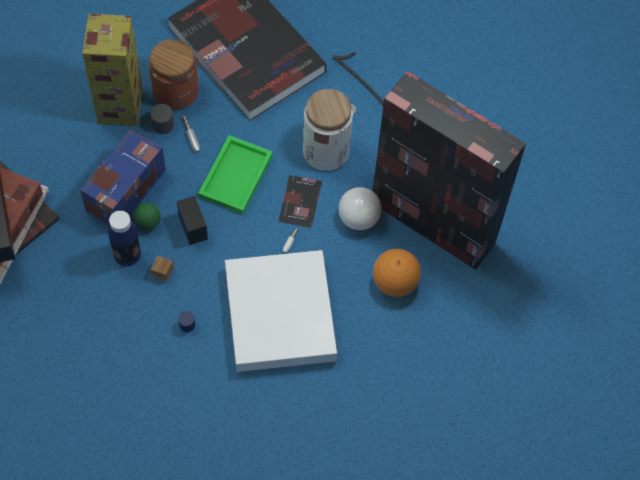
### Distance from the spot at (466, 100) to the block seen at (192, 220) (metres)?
around 0.51 meters

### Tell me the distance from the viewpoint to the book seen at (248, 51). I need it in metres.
around 2.33 meters

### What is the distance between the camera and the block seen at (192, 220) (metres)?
around 2.17 meters

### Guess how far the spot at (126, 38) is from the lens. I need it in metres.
around 2.13 meters

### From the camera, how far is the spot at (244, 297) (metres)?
around 2.13 meters

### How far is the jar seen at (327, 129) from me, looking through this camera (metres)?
around 2.15 meters

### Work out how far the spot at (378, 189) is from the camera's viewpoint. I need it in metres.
around 2.19 meters

